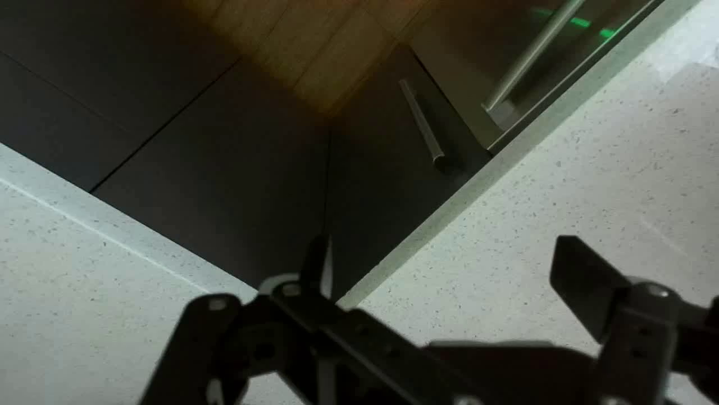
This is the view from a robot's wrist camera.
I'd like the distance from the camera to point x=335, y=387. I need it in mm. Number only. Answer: 99
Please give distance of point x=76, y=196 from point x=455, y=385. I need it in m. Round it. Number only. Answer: 0.41
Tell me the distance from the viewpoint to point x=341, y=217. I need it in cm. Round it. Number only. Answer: 67
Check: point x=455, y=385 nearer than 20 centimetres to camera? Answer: Yes.
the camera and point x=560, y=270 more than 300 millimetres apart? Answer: No.
